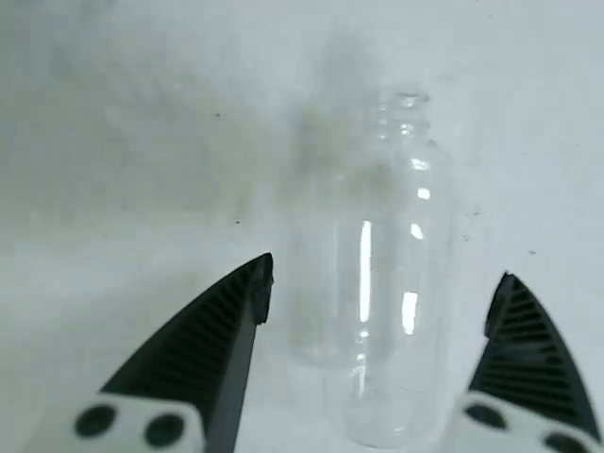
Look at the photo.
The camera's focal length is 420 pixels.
What's the camera's distance to the point at 199,390, in m? -> 0.084
which is nearer, the point at 153,286 or the point at 412,371 -> point at 153,286
Please compare the point at 561,259 and the point at 110,41 and say which is nearer to the camera. -> point at 110,41
